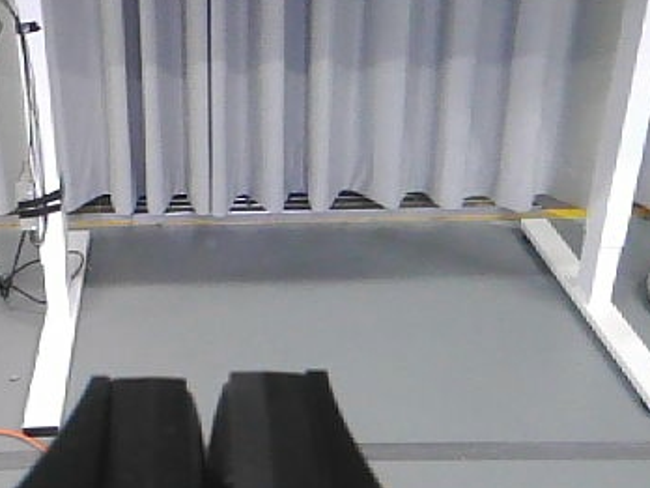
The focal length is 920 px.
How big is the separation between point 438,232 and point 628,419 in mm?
686

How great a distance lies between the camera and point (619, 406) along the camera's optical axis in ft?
5.452

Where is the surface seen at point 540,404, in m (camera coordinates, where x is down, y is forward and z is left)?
(0.272, 1.648, -0.361)

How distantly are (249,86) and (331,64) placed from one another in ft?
0.617

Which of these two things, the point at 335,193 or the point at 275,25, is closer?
the point at 275,25

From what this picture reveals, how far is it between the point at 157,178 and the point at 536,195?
0.909 metres

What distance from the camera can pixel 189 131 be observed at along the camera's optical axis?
207.0 centimetres

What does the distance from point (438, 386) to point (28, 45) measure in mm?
914

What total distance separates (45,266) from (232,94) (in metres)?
0.618

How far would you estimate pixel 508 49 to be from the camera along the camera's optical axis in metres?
2.104

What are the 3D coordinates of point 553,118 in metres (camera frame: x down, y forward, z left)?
(-0.291, 2.219, -0.524)

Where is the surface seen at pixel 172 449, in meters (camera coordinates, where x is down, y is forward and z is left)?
(0.024, 0.106, 0.018)

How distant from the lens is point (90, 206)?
85.21 inches

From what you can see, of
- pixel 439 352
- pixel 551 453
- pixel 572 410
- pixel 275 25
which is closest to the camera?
pixel 551 453

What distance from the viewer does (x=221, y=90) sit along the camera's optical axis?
2018 millimetres

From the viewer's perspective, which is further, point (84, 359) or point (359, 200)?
point (359, 200)

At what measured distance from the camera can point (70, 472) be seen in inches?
3.80

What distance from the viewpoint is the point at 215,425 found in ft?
0.368

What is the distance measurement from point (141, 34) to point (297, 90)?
0.377 m

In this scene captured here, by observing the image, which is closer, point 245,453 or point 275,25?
point 245,453

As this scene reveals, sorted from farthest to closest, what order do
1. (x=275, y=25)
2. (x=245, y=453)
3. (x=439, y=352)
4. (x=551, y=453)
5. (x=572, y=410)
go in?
(x=275, y=25) > (x=439, y=352) > (x=572, y=410) > (x=551, y=453) > (x=245, y=453)

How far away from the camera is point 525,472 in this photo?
149.6cm

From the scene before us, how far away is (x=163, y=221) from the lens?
2.160 meters
